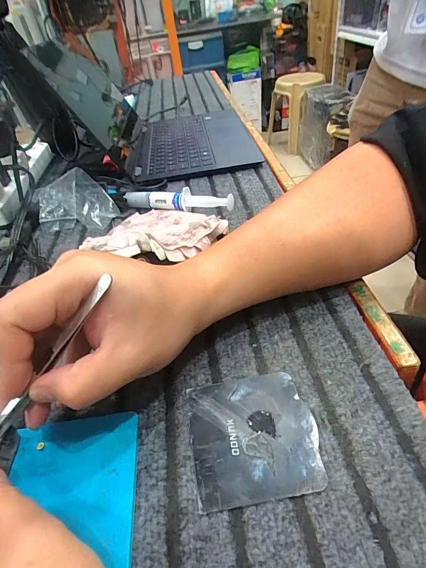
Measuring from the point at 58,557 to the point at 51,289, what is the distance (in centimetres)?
11.7

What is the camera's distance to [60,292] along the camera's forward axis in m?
0.181

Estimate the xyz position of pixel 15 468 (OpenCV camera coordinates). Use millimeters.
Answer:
(-126, 117, 213)

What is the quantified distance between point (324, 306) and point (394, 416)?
10.1 centimetres

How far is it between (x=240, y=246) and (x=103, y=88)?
1718 millimetres

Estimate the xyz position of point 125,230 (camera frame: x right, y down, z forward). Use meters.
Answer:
(-0.107, -0.066, 0.407)

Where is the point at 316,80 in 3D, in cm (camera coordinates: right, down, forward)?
(76.4, -149.8, 246.6)

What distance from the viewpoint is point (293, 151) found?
2674 mm

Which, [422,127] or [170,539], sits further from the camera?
[422,127]

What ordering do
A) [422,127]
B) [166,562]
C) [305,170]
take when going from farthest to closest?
[305,170] > [422,127] > [166,562]

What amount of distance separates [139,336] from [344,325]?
0.554ft

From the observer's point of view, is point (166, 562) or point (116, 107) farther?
point (116, 107)

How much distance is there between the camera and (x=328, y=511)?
0.594 feet

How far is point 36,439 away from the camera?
22.4 centimetres

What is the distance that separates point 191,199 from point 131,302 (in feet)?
0.824

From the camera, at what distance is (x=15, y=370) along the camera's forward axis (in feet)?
0.595

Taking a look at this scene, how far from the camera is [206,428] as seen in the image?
0.721 feet

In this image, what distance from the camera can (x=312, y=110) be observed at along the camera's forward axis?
2180 mm

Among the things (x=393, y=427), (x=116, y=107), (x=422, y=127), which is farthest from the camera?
(x=116, y=107)

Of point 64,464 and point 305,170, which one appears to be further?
point 305,170

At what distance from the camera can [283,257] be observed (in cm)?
25.3

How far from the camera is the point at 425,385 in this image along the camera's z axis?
0.247m

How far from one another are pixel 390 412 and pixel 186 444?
0.440 ft
